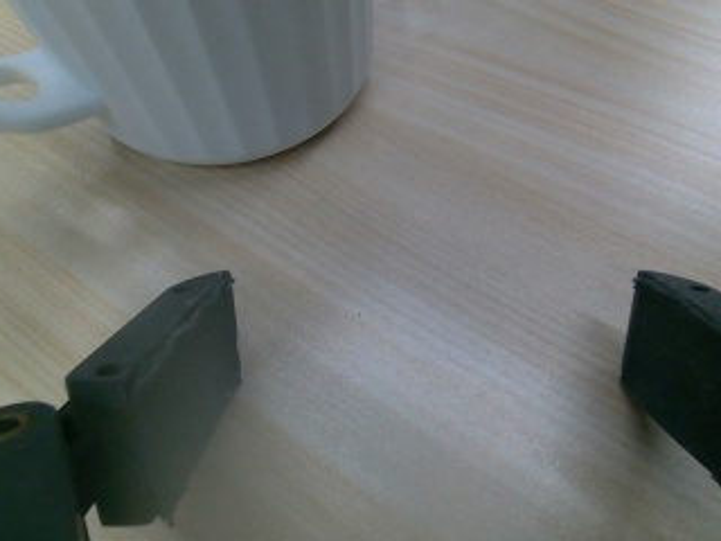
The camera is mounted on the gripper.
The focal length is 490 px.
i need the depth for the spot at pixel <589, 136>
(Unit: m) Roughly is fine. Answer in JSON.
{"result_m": 0.13}
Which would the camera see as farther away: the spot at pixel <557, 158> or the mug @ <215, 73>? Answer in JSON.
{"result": "spot at pixel <557, 158>"}
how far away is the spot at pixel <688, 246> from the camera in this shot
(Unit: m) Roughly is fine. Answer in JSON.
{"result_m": 0.11}
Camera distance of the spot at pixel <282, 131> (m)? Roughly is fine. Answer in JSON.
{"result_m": 0.12}
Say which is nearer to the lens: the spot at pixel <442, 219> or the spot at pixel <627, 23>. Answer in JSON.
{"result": "spot at pixel <442, 219>"}
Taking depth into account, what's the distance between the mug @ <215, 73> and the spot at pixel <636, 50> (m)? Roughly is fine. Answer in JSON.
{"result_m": 0.12}
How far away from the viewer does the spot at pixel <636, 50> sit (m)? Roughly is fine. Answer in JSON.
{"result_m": 0.14}
